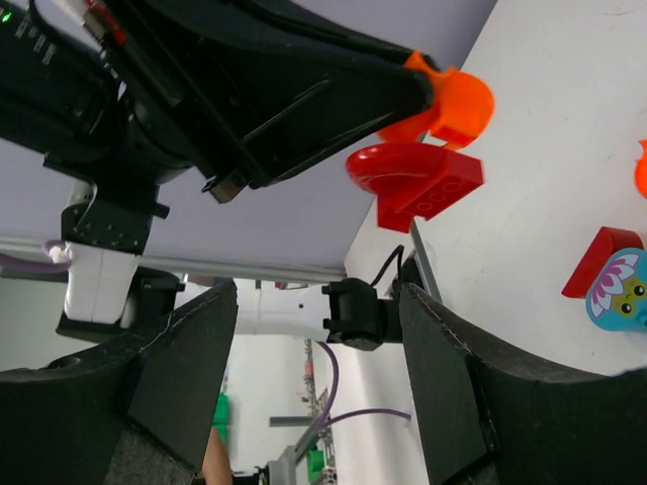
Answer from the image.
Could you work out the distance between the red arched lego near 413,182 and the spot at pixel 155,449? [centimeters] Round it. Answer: around 11 centimeters
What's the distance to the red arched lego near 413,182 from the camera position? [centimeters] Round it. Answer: around 15 centimeters
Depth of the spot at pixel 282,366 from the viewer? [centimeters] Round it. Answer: around 251 centimeters
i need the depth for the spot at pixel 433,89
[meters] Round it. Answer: around 0.13 meters
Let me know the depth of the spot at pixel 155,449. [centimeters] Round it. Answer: around 8 centimeters
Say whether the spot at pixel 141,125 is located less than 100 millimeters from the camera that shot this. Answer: no
